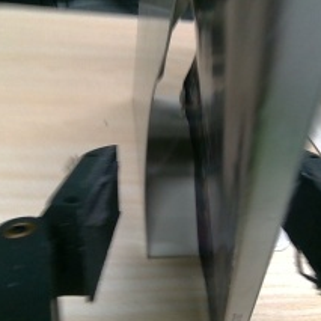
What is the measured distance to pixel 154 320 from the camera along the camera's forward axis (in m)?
0.150

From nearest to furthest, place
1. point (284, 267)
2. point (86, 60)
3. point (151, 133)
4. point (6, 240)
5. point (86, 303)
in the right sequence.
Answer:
point (6, 240), point (86, 303), point (284, 267), point (151, 133), point (86, 60)

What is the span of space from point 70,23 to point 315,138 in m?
0.260

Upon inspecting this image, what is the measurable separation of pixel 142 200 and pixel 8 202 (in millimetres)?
74

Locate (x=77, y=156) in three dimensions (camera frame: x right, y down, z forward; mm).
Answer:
(-53, -3, 211)

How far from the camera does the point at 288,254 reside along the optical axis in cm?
18.1

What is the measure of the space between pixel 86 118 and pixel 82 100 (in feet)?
0.070

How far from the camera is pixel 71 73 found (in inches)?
10.69

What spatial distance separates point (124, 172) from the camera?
0.207 metres

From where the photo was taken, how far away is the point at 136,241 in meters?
0.175

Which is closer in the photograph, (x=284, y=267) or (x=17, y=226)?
(x=17, y=226)

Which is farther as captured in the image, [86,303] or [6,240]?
[86,303]

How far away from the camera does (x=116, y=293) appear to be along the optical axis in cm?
15.6

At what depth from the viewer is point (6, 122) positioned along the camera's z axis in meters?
0.224

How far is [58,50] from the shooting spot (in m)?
0.293

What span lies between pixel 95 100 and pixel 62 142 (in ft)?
0.166

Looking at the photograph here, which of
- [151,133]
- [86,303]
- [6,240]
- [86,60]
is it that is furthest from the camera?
[86,60]

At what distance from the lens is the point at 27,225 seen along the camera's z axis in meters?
0.070

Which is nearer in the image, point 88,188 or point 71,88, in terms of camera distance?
point 88,188

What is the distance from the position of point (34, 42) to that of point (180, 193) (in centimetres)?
20.4

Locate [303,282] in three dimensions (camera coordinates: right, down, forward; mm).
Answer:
(76, 65, 171)

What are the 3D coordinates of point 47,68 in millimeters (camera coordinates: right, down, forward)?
(-93, -76, 272)

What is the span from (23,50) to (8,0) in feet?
4.729
